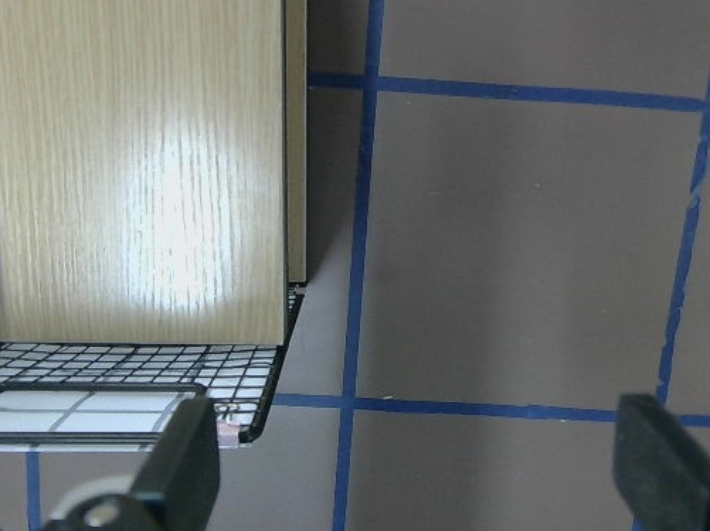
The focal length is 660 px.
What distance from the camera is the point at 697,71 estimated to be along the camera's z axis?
46.2 centimetres

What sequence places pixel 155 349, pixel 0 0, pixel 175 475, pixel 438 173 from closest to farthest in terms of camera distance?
1. pixel 175 475
2. pixel 0 0
3. pixel 155 349
4. pixel 438 173

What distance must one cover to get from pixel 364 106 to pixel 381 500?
30.0cm

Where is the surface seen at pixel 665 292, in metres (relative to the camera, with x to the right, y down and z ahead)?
(0.231, 0.020, 0.486)

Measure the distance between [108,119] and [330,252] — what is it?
17.7cm

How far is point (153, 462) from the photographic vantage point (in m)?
0.118

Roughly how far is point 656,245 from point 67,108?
40.9cm

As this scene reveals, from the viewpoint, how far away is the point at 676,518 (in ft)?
0.383

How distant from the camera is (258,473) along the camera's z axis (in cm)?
50.8

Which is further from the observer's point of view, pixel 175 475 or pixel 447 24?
pixel 447 24

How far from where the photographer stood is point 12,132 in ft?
1.256

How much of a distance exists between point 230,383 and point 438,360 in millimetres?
186

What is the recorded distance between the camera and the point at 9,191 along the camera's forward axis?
38.8 cm

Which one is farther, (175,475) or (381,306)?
(381,306)

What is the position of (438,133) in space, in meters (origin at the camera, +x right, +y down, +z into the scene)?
(0.060, -0.095, 0.469)

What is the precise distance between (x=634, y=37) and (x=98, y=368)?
0.421m

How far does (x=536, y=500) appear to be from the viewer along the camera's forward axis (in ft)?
1.676

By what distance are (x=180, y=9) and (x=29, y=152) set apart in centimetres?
12.2

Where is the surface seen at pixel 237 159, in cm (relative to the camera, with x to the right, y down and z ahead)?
(-7.1, -6.5, 39.7)

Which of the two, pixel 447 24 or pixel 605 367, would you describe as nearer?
pixel 447 24

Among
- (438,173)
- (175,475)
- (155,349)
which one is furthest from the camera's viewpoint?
(438,173)

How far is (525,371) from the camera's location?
49.6 centimetres

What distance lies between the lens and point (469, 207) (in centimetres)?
47.7
